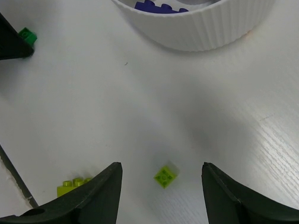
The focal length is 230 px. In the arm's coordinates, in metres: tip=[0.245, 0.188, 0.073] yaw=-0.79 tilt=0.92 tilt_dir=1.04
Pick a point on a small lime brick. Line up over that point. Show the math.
Small lime brick: pixel (165, 176)
Where the gripper would land: (190, 158)
Error right in the image: about -0.023 m
Error up in the image: about -0.018 m
Image right, in the arm's axes = (cos(yaw), sin(yaw)) = (cos(-0.79), sin(-0.79)) = (0.704, -0.710)
Image up, in the arm's axes = (-sin(yaw), cos(yaw)) = (0.710, 0.704)
Move = error right * image right + error up * image up = -0.023 * (0.704, -0.710) + (-0.018) * (0.710, 0.704) = (-0.029, 0.004) m
Goal = tip + move = (0.245, 0.188) + (-0.029, 0.004) = (0.216, 0.192) m
Length of the move = sqrt((-0.029)^2 + 0.004^2) = 0.029 m
Lined up before moving (within 0.02 m)? 0.029 >= 0.02, so no
